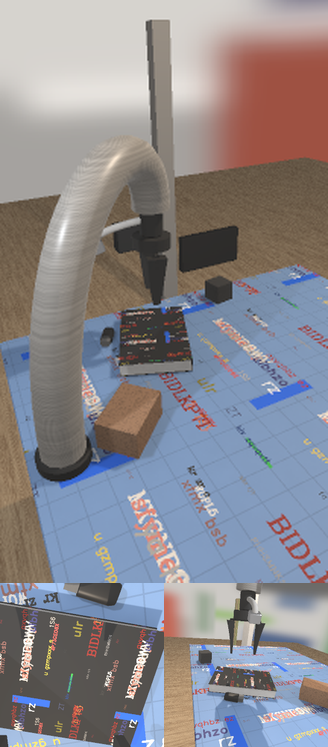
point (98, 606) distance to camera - 9 inches
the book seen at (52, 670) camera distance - 8 inches
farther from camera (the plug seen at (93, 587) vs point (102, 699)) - point (102, 699)
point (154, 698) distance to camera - 11 inches
